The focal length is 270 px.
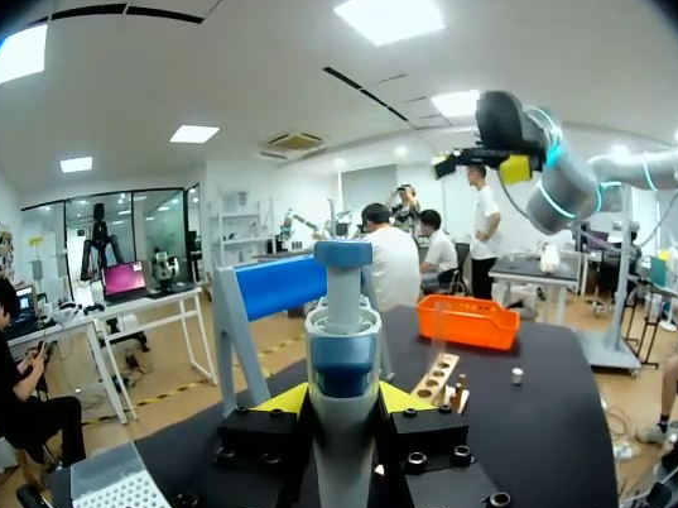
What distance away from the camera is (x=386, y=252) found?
169.0 cm

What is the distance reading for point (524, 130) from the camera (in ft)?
0.88

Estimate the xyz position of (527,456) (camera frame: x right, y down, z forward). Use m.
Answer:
(0.273, 0.279, 0.227)

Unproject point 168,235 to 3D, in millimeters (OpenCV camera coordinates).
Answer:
(-3659, -493, 4945)

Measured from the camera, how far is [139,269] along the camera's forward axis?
160.4 cm

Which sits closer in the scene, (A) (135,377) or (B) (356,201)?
(A) (135,377)

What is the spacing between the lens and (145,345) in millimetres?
2219

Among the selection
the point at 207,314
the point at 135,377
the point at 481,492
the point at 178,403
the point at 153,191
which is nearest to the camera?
the point at 481,492

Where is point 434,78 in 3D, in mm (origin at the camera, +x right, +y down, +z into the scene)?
(969, -1850, 2226)

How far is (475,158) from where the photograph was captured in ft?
1.04

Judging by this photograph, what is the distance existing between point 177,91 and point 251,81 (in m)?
0.79

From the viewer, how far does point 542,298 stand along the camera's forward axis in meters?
3.14

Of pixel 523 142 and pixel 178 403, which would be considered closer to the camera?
pixel 523 142

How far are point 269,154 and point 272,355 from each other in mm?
3783

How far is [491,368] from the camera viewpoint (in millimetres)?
496

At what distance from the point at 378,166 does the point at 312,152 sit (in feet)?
5.53

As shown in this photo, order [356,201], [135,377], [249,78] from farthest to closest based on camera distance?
1. [356,201]
2. [249,78]
3. [135,377]

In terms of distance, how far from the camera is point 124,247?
411.2 cm

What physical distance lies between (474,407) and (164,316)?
4027mm

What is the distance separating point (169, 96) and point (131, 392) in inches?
110.53

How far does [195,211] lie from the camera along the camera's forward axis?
17.422ft

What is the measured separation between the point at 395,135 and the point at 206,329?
3.90 meters

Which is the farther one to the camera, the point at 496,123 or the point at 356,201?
the point at 356,201
